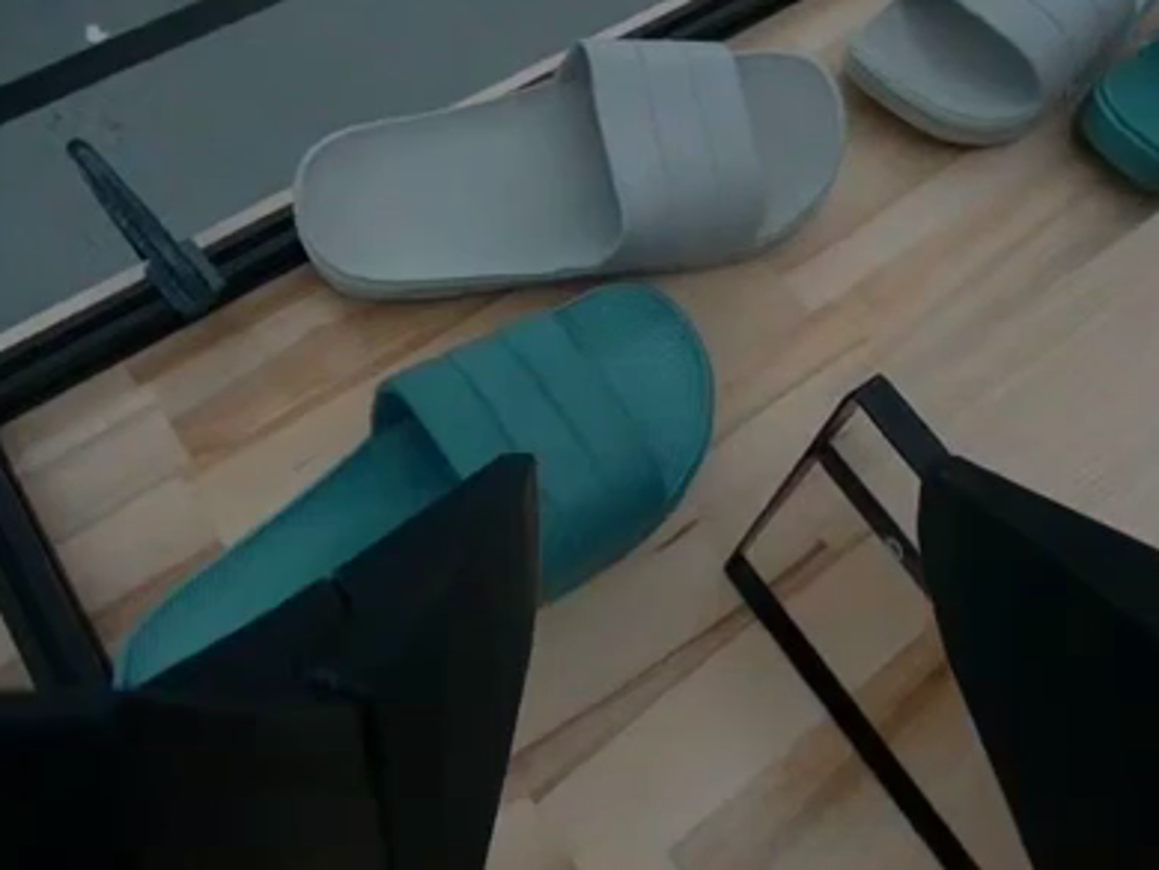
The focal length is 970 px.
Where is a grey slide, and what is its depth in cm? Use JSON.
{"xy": [653, 165], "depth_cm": 41.7}
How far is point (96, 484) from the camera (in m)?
0.401
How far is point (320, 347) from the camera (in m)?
0.436
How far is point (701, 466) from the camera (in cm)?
42.5
